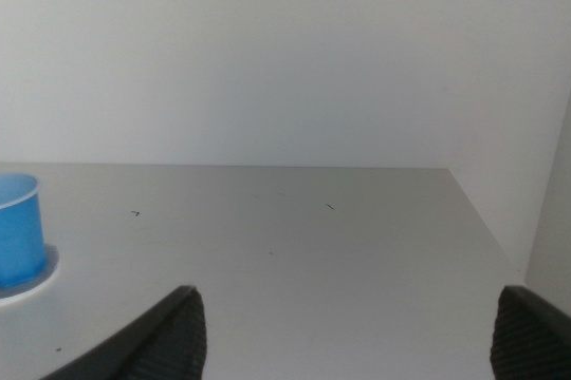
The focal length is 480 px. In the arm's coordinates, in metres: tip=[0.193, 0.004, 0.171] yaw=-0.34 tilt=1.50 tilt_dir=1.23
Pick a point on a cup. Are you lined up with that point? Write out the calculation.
Cup: at (12, 228)
Where the gripper would land, going straight down: below the image
Offset right in the image ≈ -0.255 m
Offset up in the image ≈ 0.239 m
Image right, in the arm's axes = (cos(yaw), sin(yaw)) = (cos(-0.34), sin(-0.34)) = (0.943, -0.333)
Image up, in the arm's axes = (-sin(yaw), cos(yaw)) = (0.333, 0.943)
Move = offset right × image right + offset up × image up = -0.255 × (0.943, -0.333) + 0.239 × (0.333, 0.943) = (-0.161, 0.310) m
Target = tip + move = (0.193, 0.004) + (-0.161, 0.310) = (0.032, 0.314) m
Distance to move = √((-0.161)² + 0.310²) = 0.349 m
Lined up (within 0.02 m)? 0.349 ≥ 0.02, so no
